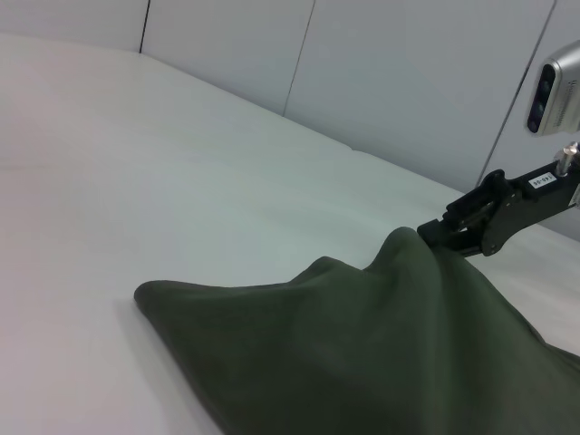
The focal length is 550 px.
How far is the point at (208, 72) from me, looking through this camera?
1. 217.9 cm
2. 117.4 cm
2
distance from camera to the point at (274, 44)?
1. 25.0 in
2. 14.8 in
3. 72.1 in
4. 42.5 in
4
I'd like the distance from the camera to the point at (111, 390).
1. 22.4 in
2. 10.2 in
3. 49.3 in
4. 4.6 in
2
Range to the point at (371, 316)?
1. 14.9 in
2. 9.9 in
1
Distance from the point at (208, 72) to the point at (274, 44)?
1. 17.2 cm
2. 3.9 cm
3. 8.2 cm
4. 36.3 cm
1
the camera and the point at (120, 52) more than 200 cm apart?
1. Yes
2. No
2
